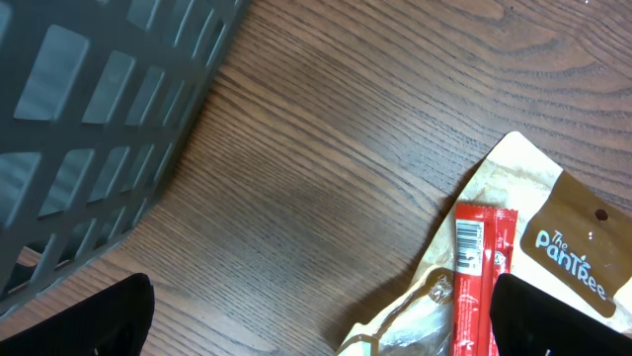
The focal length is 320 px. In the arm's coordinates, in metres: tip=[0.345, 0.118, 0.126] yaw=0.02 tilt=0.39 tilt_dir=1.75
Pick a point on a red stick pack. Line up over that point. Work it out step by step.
Red stick pack: at (486, 222)
Where the gripper would land: (329, 214)
Offset right in the picture: about 0.096 m
Offset up in the picture: about 0.002 m
Picture right, in the arm's axes = (cos(yaw), sin(yaw)) = (cos(0.02), sin(0.02)) = (1.000, 0.020)
Picture up, in the arm's axes = (-sin(yaw), cos(yaw)) = (-0.020, 1.000)
Move = offset right * picture right + offset up * picture up = 0.096 * (1.000, 0.020) + 0.002 * (-0.020, 1.000) = (0.096, 0.004) m
Target = tip + move = (0.345, 0.118) + (0.096, 0.004) = (0.441, 0.122) m
Length of the move = sqrt(0.096^2 + 0.004^2) = 0.096 m
Lined up before the move (within 0.02 m)? 0.096 >= 0.02, so no
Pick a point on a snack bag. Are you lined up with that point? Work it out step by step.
Snack bag: at (571, 256)
Where the gripper would land: (329, 214)
Offset right in the picture: about 0.152 m
Offset up in the picture: about -0.019 m
Picture right, in the arm's axes = (cos(yaw), sin(yaw)) = (cos(0.02), sin(0.02)) = (1.000, 0.020)
Picture up, in the arm's axes = (-sin(yaw), cos(yaw)) = (-0.020, 1.000)
Move = offset right * picture right + offset up * picture up = 0.152 * (1.000, 0.020) + (-0.019) * (-0.020, 1.000) = (0.152, -0.016) m
Target = tip + move = (0.345, 0.118) + (0.152, -0.016) = (0.497, 0.102) m
Length of the move = sqrt(0.152^2 + (-0.016)^2) = 0.153 m
Lined up (within 0.02 m)? 0.153 >= 0.02, so no
